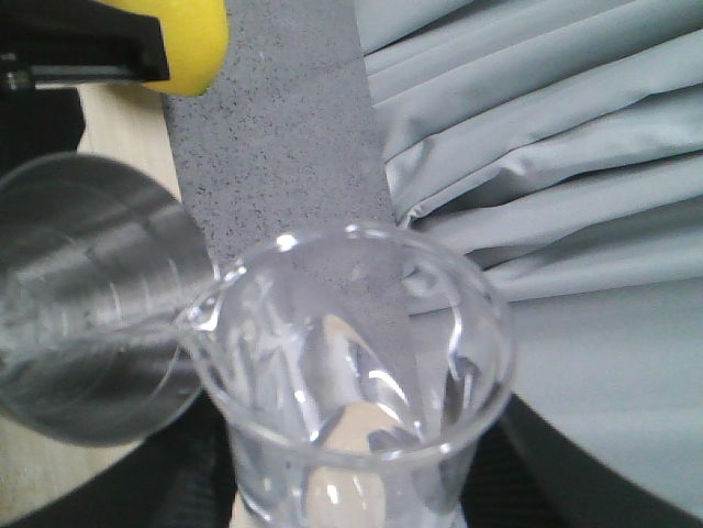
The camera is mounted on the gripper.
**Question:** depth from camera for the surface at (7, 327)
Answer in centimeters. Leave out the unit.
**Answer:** 9.9

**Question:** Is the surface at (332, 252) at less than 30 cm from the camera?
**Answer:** yes

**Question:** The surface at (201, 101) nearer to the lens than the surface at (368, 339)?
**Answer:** no

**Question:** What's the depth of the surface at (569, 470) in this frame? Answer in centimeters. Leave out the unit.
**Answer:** 7.3

